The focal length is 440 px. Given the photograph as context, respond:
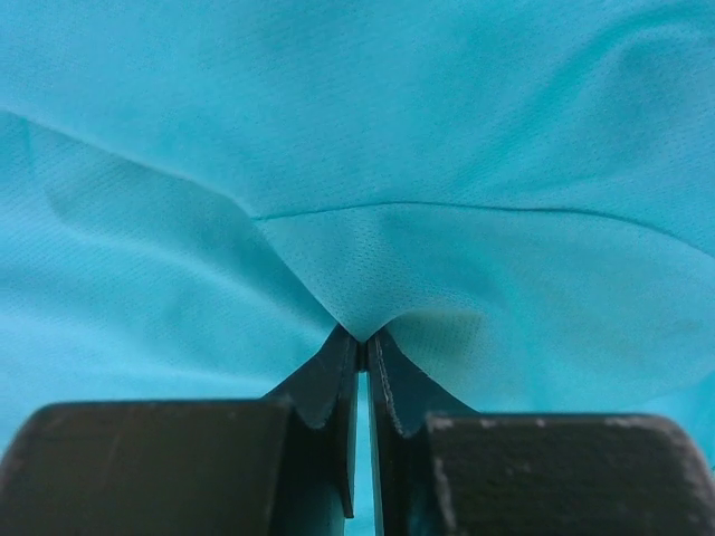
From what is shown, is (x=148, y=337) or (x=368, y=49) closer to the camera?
(x=368, y=49)

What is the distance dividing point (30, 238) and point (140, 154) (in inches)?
2.22

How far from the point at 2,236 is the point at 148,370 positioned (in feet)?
0.210

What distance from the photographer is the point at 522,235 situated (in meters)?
0.124

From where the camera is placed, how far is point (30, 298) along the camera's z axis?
151 mm

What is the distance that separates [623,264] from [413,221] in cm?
6.3

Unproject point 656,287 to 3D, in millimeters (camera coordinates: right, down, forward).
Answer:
(87, 4, 131)

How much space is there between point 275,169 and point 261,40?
0.099 feet

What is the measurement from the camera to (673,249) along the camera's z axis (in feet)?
0.408

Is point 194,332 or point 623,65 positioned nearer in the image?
point 623,65

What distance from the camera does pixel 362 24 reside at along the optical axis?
0.100 metres

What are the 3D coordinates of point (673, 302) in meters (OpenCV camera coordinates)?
(0.094, 0.008, 0.133)

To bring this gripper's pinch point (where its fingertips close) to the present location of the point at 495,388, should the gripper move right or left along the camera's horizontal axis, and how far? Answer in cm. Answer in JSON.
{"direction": "right", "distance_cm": 4.6}

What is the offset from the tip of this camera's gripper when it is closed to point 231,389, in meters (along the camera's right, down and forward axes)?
(-0.050, 0.026, 0.018)

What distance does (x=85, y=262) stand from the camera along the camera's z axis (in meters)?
0.144

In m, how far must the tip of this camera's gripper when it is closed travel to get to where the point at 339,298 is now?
0.024

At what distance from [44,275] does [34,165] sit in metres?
0.040

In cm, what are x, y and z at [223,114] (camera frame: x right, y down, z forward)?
(-3.7, -4.1, 11.2)

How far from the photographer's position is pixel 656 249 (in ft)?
0.408

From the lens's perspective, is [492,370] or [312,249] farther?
[492,370]

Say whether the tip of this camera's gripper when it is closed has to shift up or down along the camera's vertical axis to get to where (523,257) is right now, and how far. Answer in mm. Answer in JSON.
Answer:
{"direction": "up", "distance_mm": 23}

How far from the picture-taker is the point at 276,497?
3.1cm

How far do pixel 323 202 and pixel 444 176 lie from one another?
33mm

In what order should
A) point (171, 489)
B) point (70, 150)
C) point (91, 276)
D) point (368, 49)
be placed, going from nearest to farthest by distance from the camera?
point (171, 489) < point (368, 49) < point (70, 150) < point (91, 276)

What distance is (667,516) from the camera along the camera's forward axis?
29 millimetres

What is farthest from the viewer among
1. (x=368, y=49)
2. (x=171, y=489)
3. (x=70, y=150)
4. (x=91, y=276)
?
(x=91, y=276)

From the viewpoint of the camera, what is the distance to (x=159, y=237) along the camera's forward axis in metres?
0.135
